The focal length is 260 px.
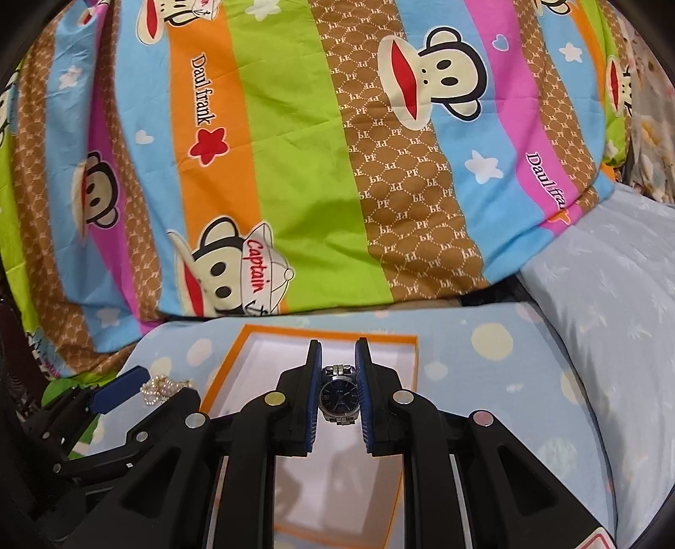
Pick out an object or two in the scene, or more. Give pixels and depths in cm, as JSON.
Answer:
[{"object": "watch", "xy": [338, 397], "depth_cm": 11.1}]

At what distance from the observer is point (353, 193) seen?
1.143ft

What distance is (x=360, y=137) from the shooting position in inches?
13.52

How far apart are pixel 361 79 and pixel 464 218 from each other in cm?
27.1

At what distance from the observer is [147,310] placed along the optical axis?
1.434 ft

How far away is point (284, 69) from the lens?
1.019ft

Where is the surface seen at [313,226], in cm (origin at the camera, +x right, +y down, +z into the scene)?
(-3.7, -8.5, 37.4)

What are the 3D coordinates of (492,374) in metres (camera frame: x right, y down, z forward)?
(0.159, 0.093, 0.226)

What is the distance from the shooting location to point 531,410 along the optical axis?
18.1 centimetres

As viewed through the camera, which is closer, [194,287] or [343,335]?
[343,335]

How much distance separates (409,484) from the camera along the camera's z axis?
0.160 feet

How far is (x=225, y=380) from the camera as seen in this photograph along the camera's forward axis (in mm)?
269

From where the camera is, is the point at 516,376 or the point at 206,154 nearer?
the point at 516,376

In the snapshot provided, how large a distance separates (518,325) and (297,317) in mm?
288

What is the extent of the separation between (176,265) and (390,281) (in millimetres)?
363

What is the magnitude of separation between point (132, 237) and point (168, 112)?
28.0 cm

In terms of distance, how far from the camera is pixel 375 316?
32.4cm

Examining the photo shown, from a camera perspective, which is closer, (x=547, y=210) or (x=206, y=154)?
(x=547, y=210)
